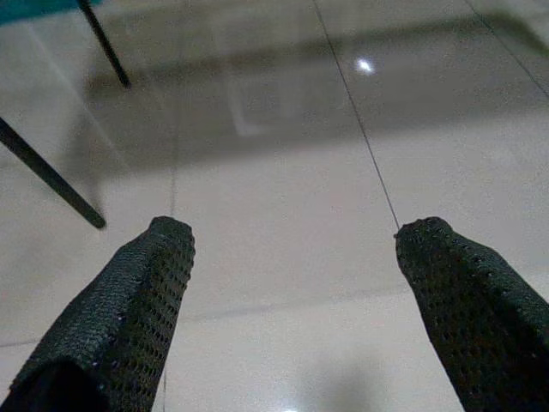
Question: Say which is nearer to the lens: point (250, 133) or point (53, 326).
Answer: Point (53, 326).

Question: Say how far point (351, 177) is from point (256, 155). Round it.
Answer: 26 centimeters.

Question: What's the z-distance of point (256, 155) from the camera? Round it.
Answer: 95 centimeters.

